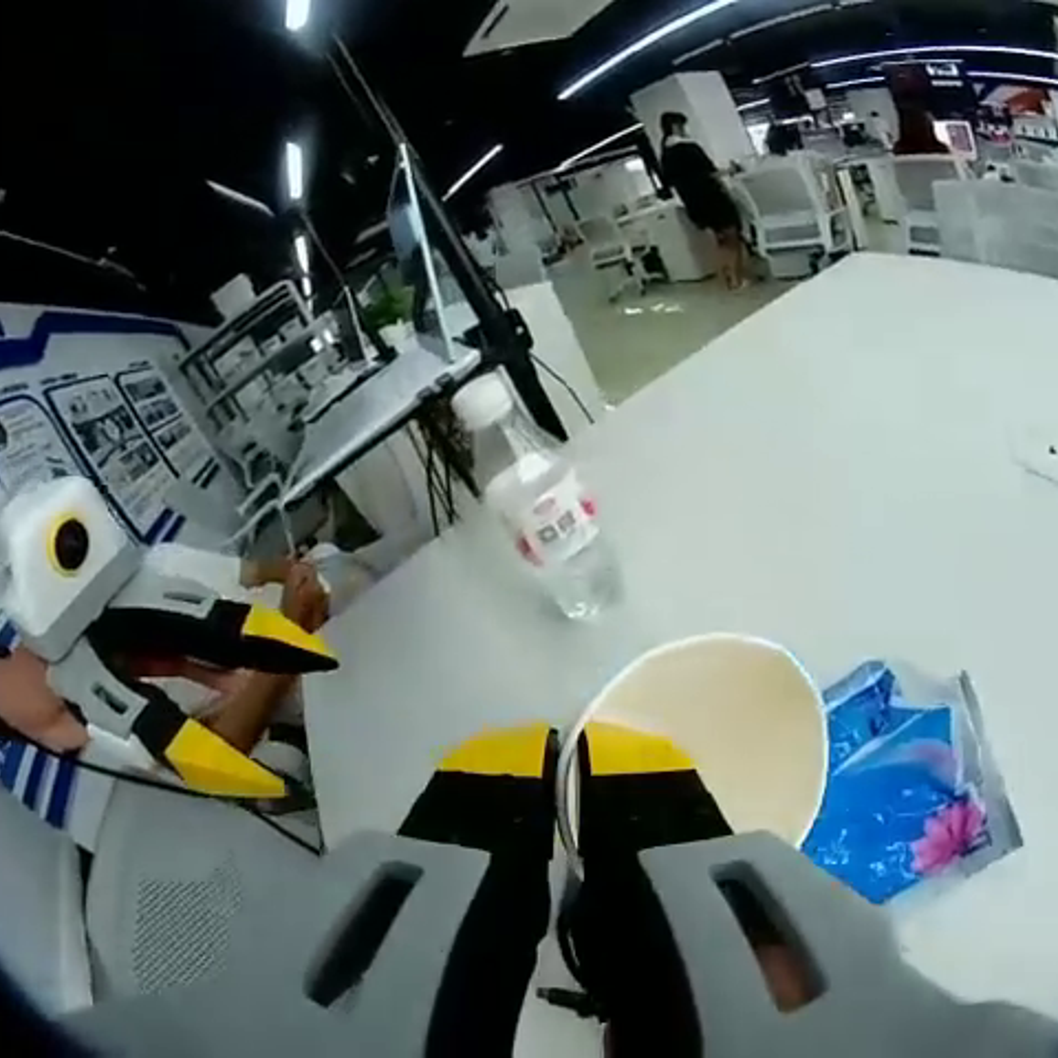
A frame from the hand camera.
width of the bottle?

2.0 inches

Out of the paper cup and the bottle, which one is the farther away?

the bottle

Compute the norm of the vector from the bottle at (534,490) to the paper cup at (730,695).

6.8 inches

